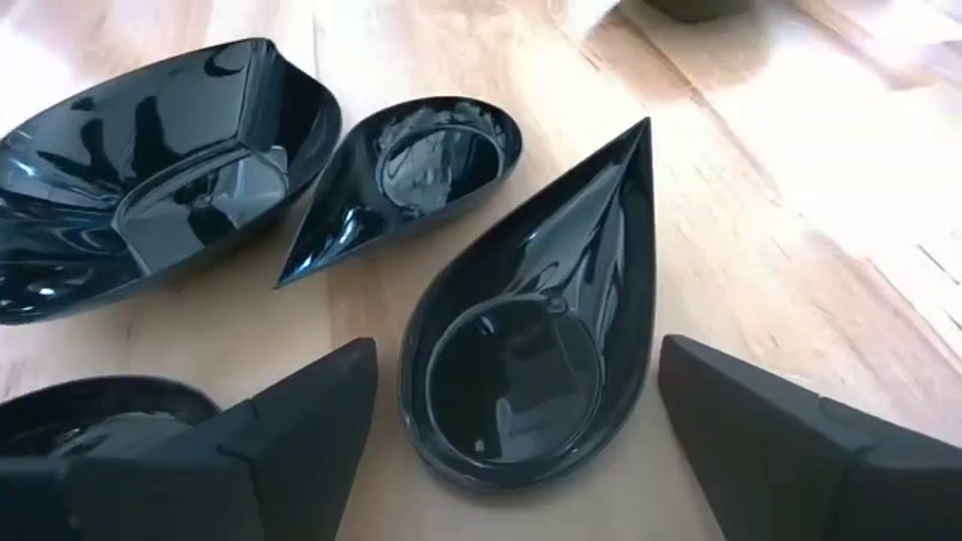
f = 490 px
Question: What's the sideways correction so the jaws line up with the larger angular dish seen at column 151, row 151?
A) 101 mm right
B) 101 mm left
Answer: B

Question: Which vertical way does the arm shift, in its camera's picture, to aim straight at the larger angular dish seen at column 151, row 151?
A) up
B) down
Answer: A

Question: How far must the jaws travel forward to reach the level of the larger angular dish seen at column 151, row 151?
A) 23 mm
B) 7 mm
C) 41 mm
D) 12 mm
Answer: C

